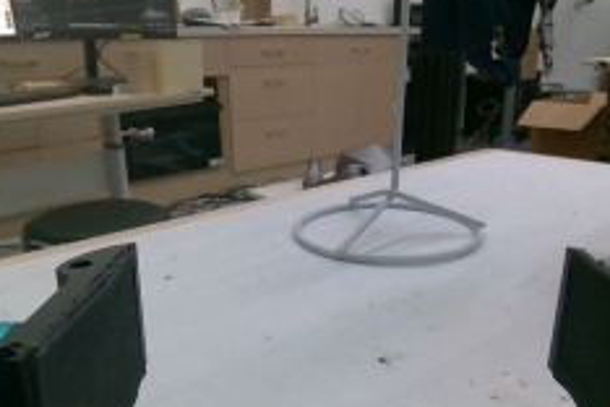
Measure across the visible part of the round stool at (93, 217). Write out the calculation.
Real size ≈ 30.4 cm
Endpoints: (21, 234), (158, 203)
Size in the image = √((158 − 21)² + (234 − 203)²) = 140 px
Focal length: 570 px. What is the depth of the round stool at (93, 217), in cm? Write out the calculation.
Distance from the camera = focal length × real size ÷ size in the image = 570 × 30.4 ÷ 140 = 123.8 cm
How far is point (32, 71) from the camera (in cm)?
233.6
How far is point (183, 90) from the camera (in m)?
1.678
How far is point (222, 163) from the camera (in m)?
3.045
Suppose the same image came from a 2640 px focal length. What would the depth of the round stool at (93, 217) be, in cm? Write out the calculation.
Distance from the camera = focal length × real size ÷ size in the image = 2640 × 30.4 ÷ 140 = 573.3 cm
